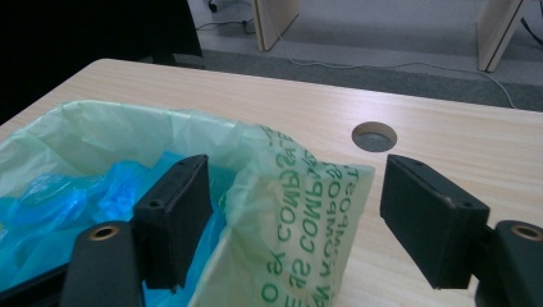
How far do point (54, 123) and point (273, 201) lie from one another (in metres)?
0.158

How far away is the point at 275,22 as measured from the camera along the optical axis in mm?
1752

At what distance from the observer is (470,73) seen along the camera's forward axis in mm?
1369

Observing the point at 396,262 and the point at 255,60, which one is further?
the point at 255,60

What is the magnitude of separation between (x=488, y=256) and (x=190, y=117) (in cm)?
13.7

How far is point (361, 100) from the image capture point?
366 millimetres

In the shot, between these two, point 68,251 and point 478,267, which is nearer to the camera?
point 478,267

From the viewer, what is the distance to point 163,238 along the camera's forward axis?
65mm

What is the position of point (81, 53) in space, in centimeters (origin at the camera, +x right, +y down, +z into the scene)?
(-84.4, -44.7, 122.7)

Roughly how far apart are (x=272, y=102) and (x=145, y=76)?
24.9cm

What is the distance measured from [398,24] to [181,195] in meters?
2.099

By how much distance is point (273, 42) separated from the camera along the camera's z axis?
5.885 ft

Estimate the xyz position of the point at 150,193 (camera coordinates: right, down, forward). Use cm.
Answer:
(-3.1, 1.0, 7.0)

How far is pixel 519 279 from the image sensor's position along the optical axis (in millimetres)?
49

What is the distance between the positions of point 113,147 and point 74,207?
0.171ft

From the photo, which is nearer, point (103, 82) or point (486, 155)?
point (486, 155)

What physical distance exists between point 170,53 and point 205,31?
634 millimetres

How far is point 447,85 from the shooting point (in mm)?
1332

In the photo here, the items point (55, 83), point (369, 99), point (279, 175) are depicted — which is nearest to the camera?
point (279, 175)

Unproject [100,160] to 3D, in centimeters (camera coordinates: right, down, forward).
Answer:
(-12.2, 0.5, 19.7)

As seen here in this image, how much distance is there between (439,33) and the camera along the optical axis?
5.428ft

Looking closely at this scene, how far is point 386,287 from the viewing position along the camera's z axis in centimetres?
21.6

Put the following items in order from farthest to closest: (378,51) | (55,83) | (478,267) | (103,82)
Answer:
(378,51), (55,83), (103,82), (478,267)
